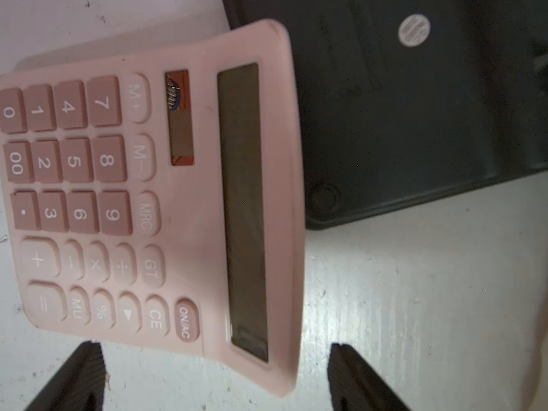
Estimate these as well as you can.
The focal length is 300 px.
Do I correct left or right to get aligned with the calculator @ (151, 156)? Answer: left
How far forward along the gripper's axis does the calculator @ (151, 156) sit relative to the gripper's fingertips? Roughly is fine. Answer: roughly 2 in
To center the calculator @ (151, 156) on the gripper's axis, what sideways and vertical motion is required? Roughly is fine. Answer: 1 in to the left, then 2 in up
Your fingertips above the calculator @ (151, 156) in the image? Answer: no
